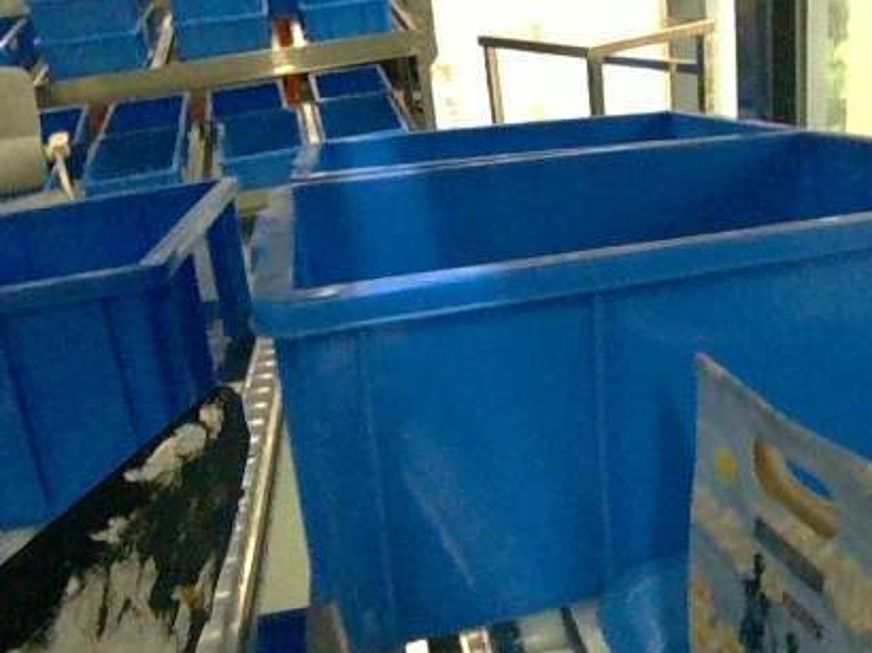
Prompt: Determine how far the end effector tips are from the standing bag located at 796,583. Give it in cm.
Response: 20.2cm

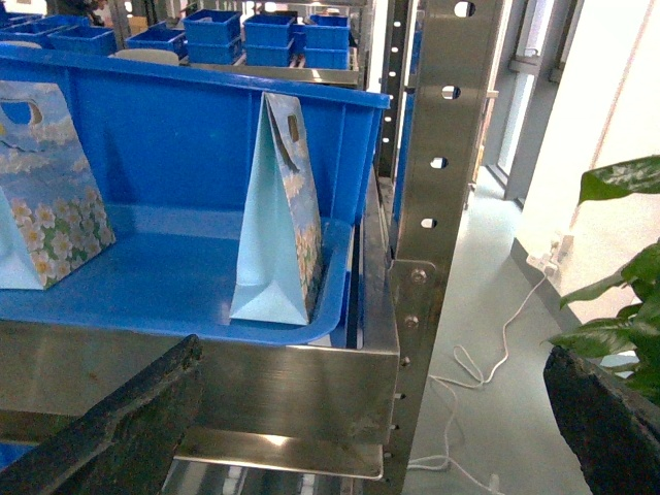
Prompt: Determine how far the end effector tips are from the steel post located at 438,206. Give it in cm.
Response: 23.8cm

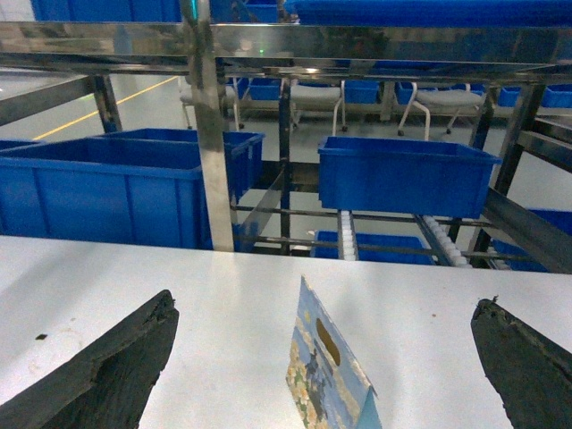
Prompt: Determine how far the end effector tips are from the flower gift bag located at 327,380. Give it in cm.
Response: 24.1cm

